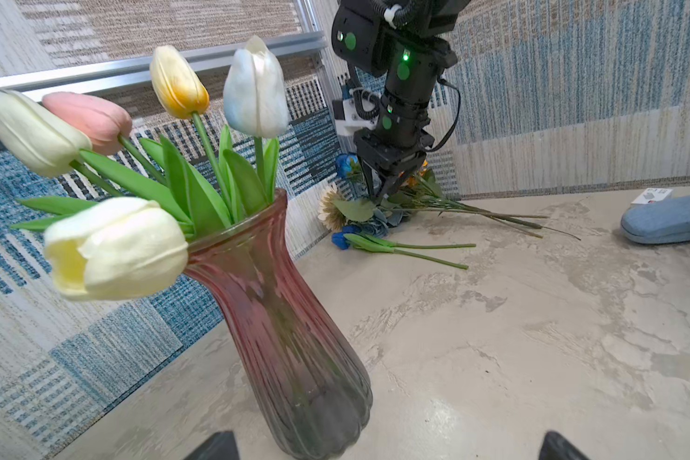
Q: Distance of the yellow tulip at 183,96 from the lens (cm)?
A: That's 22.9 cm.
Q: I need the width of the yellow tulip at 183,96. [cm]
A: Looks like 3.1 cm.
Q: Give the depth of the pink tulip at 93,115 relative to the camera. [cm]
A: About 19.9 cm from the camera.
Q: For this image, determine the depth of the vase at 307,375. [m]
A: Depth: 0.255 m.
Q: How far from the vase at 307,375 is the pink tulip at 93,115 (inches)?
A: Straight line: 8.6 in.
